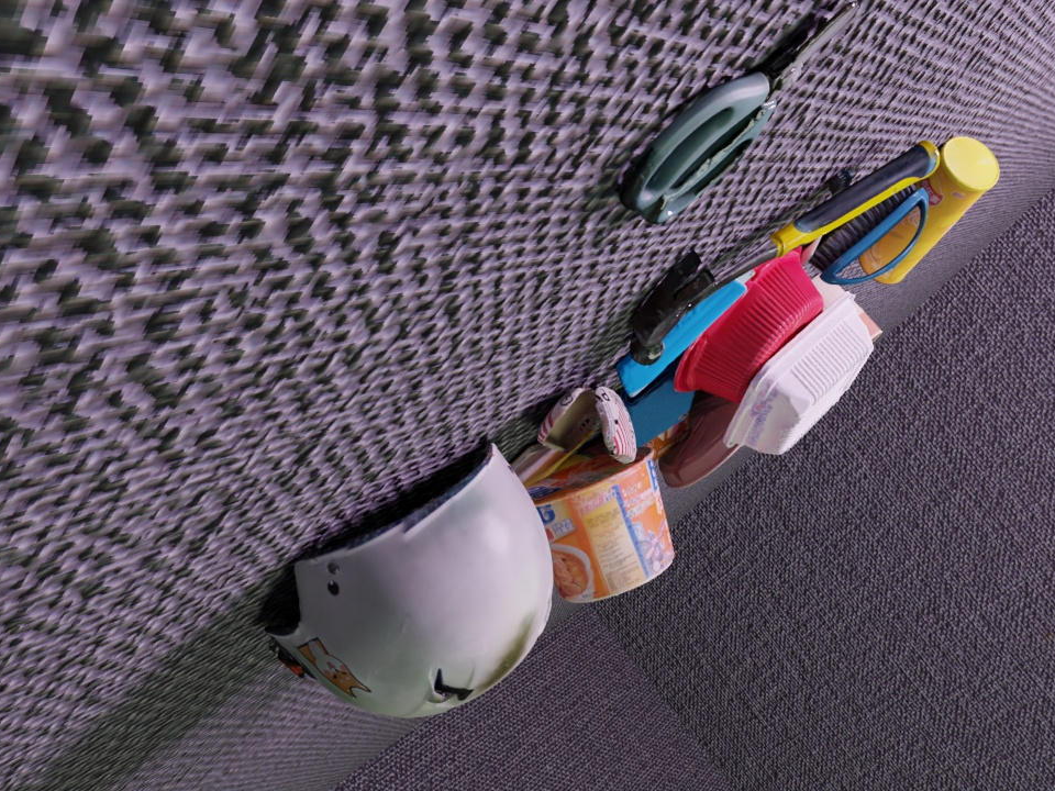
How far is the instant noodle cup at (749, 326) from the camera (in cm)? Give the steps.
Opposite edges: (799, 253), (675, 389)
Real size parallel to the image plane ≈ 18.3 cm
Size in the image = √((799 - 675)² + (389 - 253)²) = 184 px
Focal length ≈ 1010 px
Depth = focal length · real size / size in the image = 1010 · 18.3 / 184 = 100.5 cm
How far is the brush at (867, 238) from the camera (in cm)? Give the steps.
Opposite edges: (809, 260), (927, 193)
Real size parallel to the image plane ≈ 14.6 cm
Size in the image = √((927 - 809)² + (260 - 193)²) = 136 px
Depth = focal length · real size / size in the image = 1010 · 14.6 / 136 = 108.4 cm
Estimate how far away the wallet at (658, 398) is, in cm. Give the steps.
Opposite edges: (635, 432), (693, 393)
Real size parallel to the image plane ≈ 7.6 cm
Size in the image = √((693 - 635)² + (432 - 393)²) = 70 px
Depth = focal length · real size / size in the image = 1010 · 7.6 / 70 = 109.7 cm
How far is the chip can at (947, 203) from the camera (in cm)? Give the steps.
Opposite edges: (985, 145), (862, 272)
Real size parallel to the image plane ≈ 21.1 cm
Size in the image = √((985 - 862)² + (272 - 145)²) = 177 px
Depth = focal length · real size / size in the image = 1010 · 21.1 / 177 = 120.4 cm
